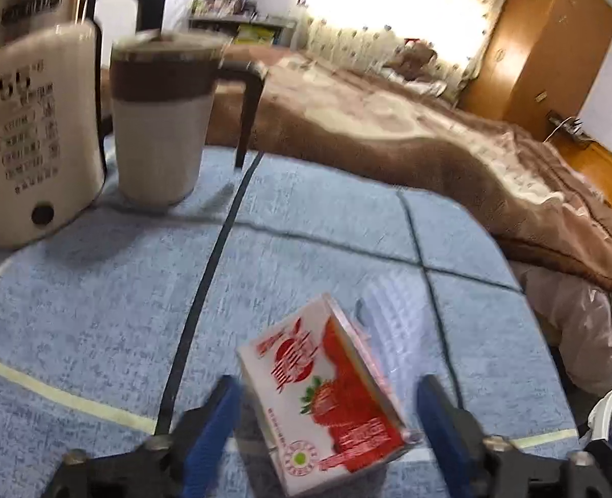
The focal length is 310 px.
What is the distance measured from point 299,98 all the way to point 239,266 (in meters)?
0.688

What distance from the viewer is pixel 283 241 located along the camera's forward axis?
0.232m

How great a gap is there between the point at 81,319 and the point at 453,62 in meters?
2.740

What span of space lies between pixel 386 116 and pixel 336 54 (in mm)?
1755

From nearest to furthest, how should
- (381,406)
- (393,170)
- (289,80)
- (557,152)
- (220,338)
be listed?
(381,406)
(220,338)
(393,170)
(289,80)
(557,152)

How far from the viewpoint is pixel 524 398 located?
0.166m

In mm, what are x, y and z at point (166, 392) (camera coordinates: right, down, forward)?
(-69, 66, 130)

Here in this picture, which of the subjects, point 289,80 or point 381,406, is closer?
point 381,406

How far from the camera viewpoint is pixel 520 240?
47.2 centimetres

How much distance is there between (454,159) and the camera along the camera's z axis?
500 millimetres

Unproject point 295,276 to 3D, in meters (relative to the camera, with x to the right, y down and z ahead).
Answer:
(-0.007, 0.018, 0.209)

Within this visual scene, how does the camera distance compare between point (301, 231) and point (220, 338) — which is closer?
point (220, 338)

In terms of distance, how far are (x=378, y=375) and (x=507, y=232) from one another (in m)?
0.506

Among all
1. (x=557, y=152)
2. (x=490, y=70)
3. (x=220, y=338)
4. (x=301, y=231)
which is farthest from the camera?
(x=490, y=70)

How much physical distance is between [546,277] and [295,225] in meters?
0.537

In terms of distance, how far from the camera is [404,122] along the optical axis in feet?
2.601

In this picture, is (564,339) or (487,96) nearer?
(564,339)

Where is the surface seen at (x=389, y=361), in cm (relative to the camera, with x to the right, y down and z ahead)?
(4.0, 5.3, 13.9)

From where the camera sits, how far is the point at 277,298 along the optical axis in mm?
191

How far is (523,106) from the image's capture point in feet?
4.890

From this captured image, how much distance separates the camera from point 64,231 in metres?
0.193

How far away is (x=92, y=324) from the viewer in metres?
0.146

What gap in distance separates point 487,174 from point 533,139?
151.5 cm
